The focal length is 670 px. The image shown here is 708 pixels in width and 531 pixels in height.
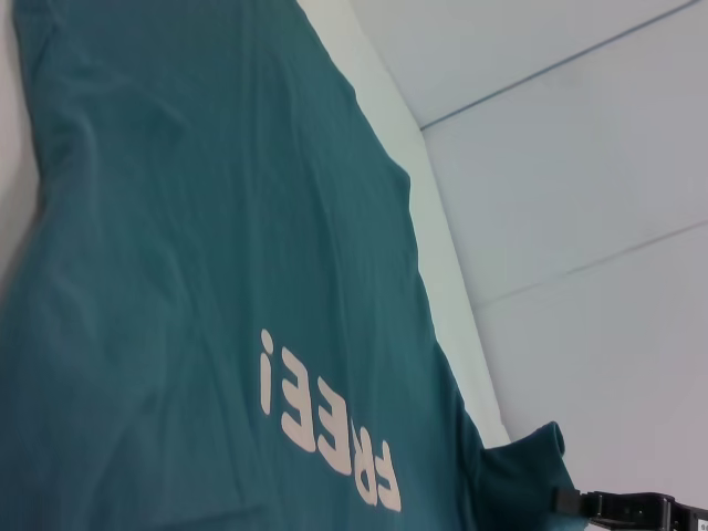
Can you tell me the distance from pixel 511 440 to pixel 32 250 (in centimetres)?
87.1

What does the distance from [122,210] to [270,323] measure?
122 mm

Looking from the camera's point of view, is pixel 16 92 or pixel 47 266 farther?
pixel 16 92

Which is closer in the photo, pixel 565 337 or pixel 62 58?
pixel 62 58

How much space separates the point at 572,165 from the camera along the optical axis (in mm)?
1117

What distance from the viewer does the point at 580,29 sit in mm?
1135

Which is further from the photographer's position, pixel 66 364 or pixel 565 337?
pixel 565 337

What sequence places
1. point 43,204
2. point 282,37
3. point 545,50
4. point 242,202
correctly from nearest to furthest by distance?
point 43,204, point 242,202, point 282,37, point 545,50

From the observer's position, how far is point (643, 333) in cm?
96.1

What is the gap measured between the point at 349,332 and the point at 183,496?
24.8 centimetres

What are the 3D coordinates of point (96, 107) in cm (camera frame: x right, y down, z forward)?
(-9.9, -6.5, 27.1)

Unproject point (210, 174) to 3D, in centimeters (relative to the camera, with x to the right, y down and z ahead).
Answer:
(-7.4, -5.2, 36.8)

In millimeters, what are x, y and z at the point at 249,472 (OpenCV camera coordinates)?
(-42, 88, 293)

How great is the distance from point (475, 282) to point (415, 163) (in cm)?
21.9

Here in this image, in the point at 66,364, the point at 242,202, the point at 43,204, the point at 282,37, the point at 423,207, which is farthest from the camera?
the point at 423,207

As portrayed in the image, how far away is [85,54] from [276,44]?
0.315 meters

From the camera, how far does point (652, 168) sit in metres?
1.055

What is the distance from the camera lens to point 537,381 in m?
0.996

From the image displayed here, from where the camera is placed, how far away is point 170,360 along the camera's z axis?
0.865 ft

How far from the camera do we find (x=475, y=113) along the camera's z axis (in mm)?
1245

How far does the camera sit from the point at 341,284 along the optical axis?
0.501 m

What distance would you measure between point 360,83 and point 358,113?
116 millimetres

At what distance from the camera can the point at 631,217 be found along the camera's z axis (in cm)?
103.8
